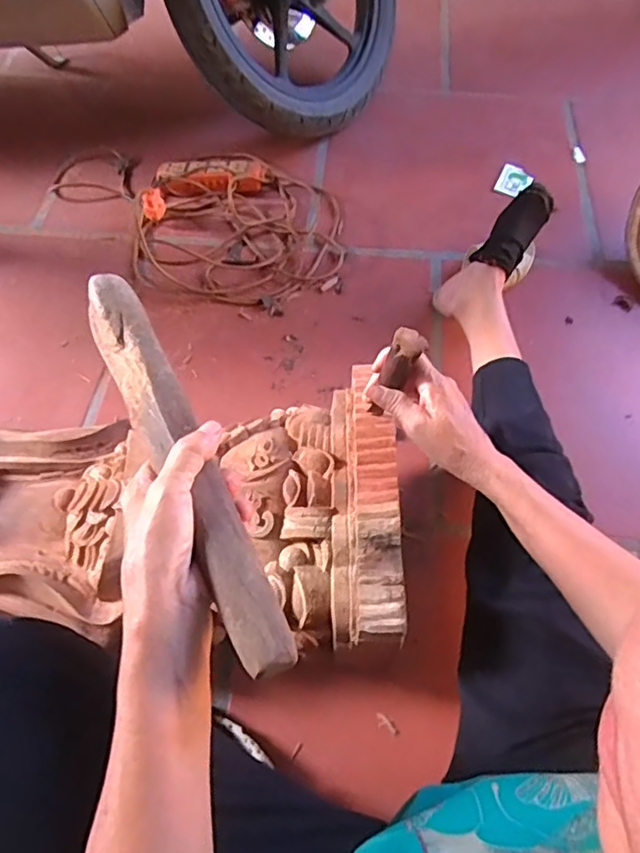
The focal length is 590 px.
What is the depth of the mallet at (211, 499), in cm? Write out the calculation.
Edges: (95, 275), (279, 673)
Real size ≈ 29.9 cm
Apparent size = √((279 − 95)² + (673 − 275)²) = 438 px
Distance = focal length × real size / apparent size = 590 × 29.9 / 438 = 40.3 cm
